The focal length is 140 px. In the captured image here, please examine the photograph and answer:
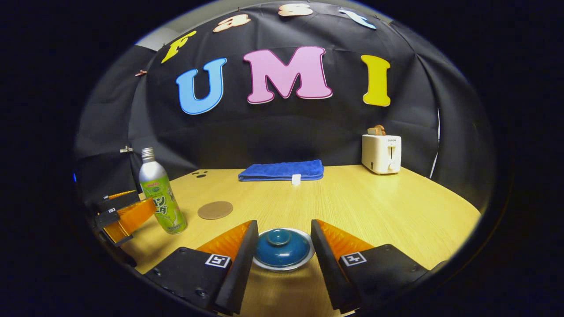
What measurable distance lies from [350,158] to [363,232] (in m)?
0.572

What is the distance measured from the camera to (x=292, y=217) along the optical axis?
0.295 meters

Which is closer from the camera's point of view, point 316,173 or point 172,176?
point 316,173

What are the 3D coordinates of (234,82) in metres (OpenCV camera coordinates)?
(-0.230, -0.441, 0.555)

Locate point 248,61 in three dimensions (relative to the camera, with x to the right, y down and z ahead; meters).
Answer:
(-0.161, -0.551, 0.497)

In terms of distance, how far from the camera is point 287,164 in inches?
28.54

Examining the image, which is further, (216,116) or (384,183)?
(216,116)

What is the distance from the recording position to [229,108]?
0.622 m

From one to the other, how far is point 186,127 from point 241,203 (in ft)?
2.102

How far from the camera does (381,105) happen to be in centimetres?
52.0

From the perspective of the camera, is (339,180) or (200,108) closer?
(339,180)

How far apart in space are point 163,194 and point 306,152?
643 mm

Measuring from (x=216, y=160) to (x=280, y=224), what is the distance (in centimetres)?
65.5

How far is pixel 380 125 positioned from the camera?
53.3 centimetres

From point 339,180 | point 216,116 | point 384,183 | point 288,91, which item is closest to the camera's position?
point 384,183

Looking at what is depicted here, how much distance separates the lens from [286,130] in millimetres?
664

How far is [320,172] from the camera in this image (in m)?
0.575

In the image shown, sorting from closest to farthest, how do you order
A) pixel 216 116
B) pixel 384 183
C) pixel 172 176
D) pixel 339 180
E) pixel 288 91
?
pixel 384 183 < pixel 339 180 < pixel 288 91 < pixel 216 116 < pixel 172 176

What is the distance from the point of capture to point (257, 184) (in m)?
0.548

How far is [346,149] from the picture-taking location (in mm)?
679

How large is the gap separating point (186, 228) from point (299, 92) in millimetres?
693

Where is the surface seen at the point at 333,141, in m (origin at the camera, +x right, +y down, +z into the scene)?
(0.255, -0.121, 0.669)

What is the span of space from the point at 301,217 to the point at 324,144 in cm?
49.0
